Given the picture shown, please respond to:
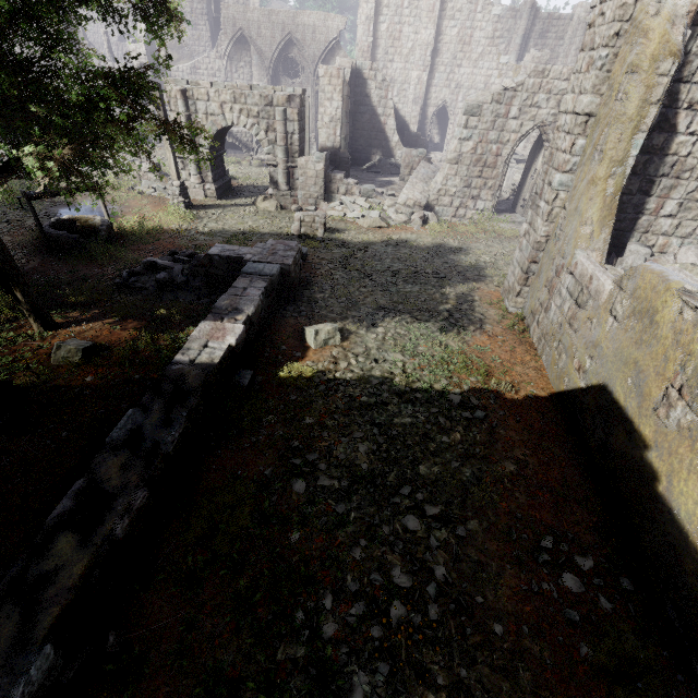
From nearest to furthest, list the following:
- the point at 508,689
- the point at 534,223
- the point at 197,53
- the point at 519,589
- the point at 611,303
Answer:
the point at 508,689 → the point at 519,589 → the point at 611,303 → the point at 534,223 → the point at 197,53

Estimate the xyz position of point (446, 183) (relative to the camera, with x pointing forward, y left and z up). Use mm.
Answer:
(16781, -4694, 7945)

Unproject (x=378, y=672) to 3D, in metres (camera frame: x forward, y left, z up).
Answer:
(3.51, -0.30, -3.25)

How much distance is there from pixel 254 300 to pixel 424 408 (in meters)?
4.22

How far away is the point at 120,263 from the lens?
11203 mm

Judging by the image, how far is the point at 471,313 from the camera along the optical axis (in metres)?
9.80

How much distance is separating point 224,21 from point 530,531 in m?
40.0

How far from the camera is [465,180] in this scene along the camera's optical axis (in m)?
16.6

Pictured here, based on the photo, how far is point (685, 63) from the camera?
6785 mm

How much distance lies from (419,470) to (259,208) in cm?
1643

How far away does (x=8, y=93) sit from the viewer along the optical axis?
195 inches

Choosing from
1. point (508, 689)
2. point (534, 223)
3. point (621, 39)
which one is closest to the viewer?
point (508, 689)

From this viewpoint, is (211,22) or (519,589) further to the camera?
(211,22)

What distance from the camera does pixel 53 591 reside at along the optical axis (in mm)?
3246

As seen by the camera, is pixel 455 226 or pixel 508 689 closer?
pixel 508 689

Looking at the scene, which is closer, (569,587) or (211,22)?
(569,587)

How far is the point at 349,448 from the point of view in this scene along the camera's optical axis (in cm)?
578

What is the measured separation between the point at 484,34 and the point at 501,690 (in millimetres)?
38861

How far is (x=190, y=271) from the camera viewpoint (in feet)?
32.5

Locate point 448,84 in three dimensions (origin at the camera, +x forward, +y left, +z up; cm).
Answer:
(3017, -863, 2286)

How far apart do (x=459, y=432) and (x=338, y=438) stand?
215 centimetres

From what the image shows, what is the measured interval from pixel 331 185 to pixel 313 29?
71.1 ft

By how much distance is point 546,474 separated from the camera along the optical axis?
5.51 metres
